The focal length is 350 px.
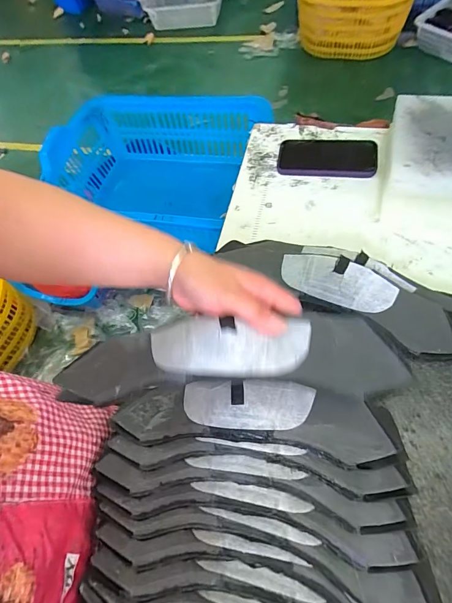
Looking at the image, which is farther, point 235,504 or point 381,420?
point 381,420

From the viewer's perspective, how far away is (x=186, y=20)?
1.778 m

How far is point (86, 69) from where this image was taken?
2250 millimetres

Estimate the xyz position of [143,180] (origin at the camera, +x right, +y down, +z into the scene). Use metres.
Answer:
(-0.244, -0.358, 1.032)

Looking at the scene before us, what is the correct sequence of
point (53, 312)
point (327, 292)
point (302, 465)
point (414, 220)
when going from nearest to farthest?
point (302, 465), point (327, 292), point (414, 220), point (53, 312)

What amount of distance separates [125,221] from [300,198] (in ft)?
1.081

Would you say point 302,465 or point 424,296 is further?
point 424,296

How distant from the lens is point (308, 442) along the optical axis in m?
0.362

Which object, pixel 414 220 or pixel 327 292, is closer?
pixel 327 292

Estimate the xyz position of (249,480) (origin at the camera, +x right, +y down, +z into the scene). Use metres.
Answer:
(0.023, 0.176, 0.343)

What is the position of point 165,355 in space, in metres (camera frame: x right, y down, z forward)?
(-0.056, 0.050, 0.326)

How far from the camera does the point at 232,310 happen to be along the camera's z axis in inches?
12.55

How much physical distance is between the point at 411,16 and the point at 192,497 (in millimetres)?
1996

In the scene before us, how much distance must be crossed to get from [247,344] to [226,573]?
0.206 meters

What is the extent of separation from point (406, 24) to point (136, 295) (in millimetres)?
1586

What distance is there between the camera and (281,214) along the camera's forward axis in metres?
0.553

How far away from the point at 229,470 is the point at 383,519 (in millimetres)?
152

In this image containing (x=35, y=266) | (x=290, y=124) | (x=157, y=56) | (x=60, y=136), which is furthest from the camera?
(x=157, y=56)

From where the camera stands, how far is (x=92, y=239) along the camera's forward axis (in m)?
0.310

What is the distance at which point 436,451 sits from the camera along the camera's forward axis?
1.225 feet

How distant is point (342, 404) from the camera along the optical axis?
38.3 cm

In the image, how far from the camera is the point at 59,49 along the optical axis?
215.4cm

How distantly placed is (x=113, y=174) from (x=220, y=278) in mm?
865
